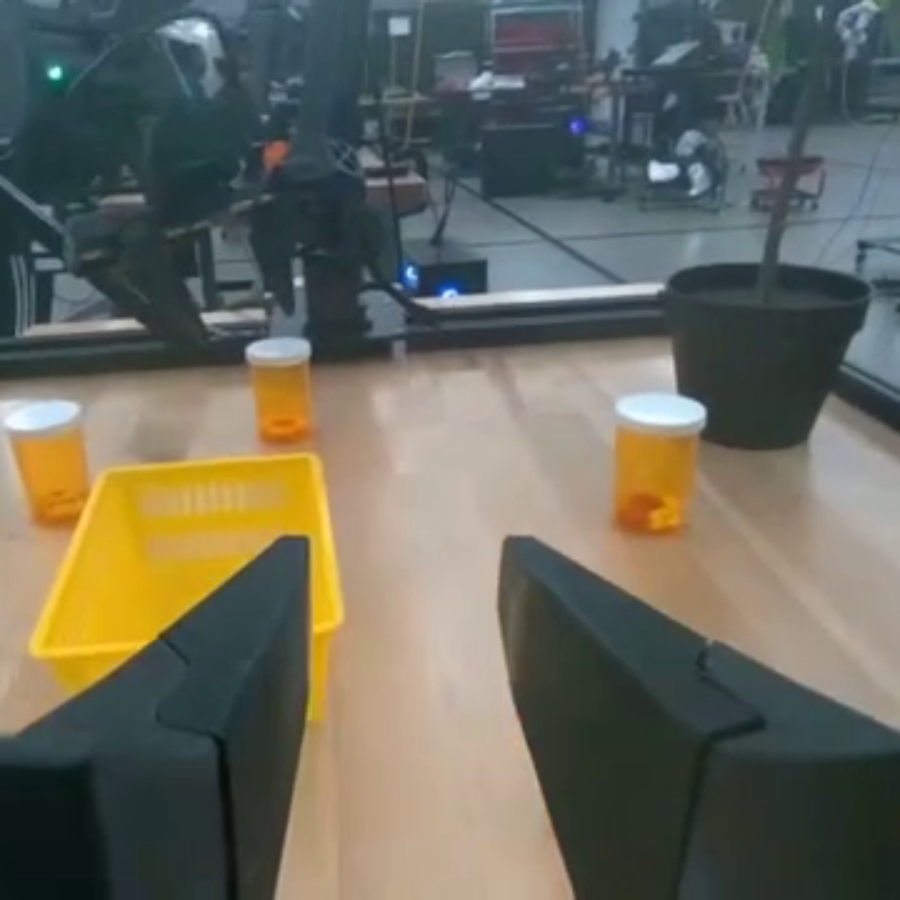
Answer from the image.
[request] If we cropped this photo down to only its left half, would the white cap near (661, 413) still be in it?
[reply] No.
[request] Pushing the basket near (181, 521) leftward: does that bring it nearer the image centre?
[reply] No.
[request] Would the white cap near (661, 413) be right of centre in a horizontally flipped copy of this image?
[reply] No.
